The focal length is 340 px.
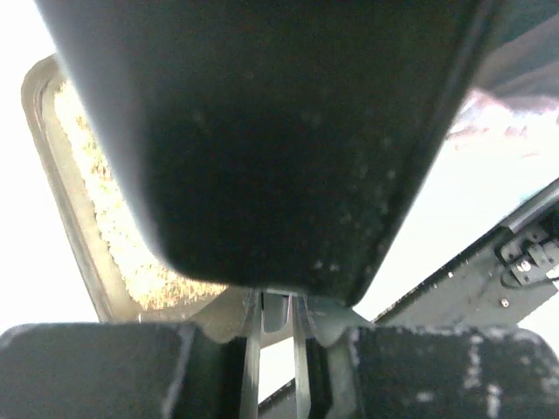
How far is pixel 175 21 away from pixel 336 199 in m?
0.035

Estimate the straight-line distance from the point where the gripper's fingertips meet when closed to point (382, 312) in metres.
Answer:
0.341

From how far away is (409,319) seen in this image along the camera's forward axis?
0.446 m

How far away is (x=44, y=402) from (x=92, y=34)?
0.042 m

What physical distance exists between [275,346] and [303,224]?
415 millimetres

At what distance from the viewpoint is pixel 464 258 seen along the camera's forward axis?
44.2 cm

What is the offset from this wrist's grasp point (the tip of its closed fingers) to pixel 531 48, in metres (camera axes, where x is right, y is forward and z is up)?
(0.179, 0.091, 0.134)

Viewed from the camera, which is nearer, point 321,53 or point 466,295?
point 321,53

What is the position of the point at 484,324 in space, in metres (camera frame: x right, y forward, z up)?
(0.269, 0.450, -0.149)

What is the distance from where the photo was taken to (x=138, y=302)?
1.354ft

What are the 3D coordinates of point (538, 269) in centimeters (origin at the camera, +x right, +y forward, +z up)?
(33.3, 44.0, -7.4)

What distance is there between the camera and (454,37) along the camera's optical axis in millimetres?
41

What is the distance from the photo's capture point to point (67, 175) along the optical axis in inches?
13.66

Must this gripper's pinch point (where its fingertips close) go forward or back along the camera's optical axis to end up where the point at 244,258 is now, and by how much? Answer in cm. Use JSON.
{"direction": "back", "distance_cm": 7.9}

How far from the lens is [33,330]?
34 mm

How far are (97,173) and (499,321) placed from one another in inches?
20.99

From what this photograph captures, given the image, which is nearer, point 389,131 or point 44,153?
point 389,131

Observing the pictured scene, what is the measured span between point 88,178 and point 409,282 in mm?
405

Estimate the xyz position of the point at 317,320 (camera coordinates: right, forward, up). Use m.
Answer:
(0.008, 0.081, -0.026)

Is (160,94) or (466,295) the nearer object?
(160,94)

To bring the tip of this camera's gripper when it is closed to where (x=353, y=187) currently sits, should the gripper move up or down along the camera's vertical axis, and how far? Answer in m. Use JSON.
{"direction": "up", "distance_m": 0.022}

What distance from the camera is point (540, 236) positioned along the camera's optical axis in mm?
435

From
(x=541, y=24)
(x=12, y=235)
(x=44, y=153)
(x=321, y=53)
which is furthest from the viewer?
(x=12, y=235)

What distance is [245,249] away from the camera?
6.9 centimetres

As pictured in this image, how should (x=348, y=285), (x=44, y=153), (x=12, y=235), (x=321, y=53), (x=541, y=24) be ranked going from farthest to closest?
(x=12, y=235)
(x=44, y=153)
(x=541, y=24)
(x=348, y=285)
(x=321, y=53)

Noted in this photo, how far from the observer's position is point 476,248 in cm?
44.2

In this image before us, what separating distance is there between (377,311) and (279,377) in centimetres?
15.5
